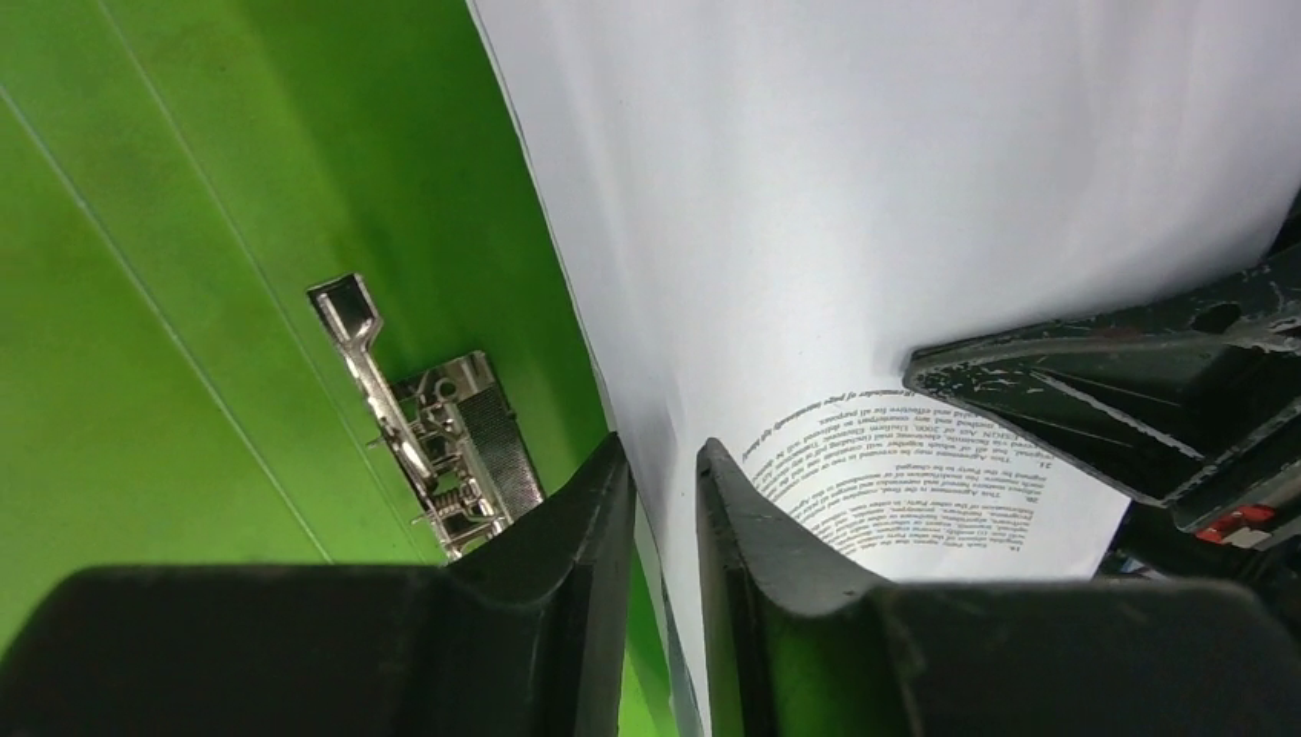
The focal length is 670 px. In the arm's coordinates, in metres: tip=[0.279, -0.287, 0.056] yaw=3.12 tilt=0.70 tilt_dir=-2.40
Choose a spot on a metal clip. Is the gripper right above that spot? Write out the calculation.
Metal clip: pixel (445, 418)
Going straight down, the gripper lands at: (610, 410)
Error right in the image ~ -0.038 m
Error up in the image ~ 0.002 m
Image right, in the arm's axes = (cos(yaw), sin(yaw)) = (cos(3.12), sin(3.12)) = (-1.000, 0.022)
Image up, in the arm's axes = (-sin(yaw), cos(yaw)) = (-0.022, -1.000)
Move = error right * image right + error up * image up = -0.038 * (-1.000, 0.022) + 0.002 * (-0.022, -1.000) = (0.038, -0.003) m
Goal = tip + move = (0.279, -0.287) + (0.038, -0.003) = (0.317, -0.290) m
Length of the move = sqrt(0.038**2 + (-0.003)**2) = 0.038 m
Lined up (within 0.02 m)? 0.038 >= 0.02, so no
